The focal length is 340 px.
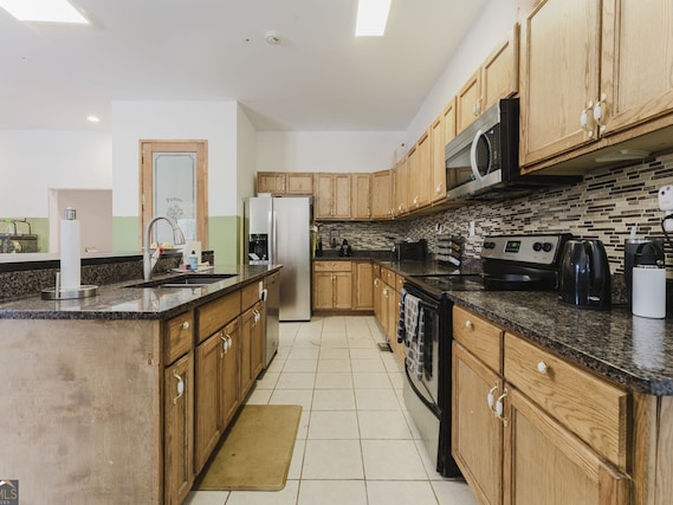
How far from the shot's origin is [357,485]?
1542 mm

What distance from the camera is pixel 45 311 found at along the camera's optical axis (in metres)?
1.07

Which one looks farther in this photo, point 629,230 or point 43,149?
point 43,149

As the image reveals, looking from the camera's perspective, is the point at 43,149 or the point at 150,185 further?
the point at 43,149

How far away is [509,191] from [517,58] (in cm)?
73

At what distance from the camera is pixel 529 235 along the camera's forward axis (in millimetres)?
1891

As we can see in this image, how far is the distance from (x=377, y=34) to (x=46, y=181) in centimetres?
558

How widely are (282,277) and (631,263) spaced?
3860mm

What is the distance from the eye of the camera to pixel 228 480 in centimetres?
155

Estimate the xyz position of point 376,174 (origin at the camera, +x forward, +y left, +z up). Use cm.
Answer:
(512, -60, 118)

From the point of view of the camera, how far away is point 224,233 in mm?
4262

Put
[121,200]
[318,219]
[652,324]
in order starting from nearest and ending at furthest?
[652,324] < [121,200] < [318,219]

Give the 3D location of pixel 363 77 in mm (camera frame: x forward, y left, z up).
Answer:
(3599, -282, 1861)

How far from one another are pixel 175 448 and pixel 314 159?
4610 millimetres

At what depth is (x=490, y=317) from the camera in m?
1.17

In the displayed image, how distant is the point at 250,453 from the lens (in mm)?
1748

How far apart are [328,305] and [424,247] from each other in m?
1.60

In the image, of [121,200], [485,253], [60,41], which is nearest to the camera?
[485,253]

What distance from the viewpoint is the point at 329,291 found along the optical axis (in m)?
4.89

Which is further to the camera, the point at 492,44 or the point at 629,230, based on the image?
the point at 492,44

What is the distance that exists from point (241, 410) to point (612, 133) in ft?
7.64

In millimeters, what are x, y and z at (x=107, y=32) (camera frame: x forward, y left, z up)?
(2777, 1955, 1870)

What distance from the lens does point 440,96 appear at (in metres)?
3.58
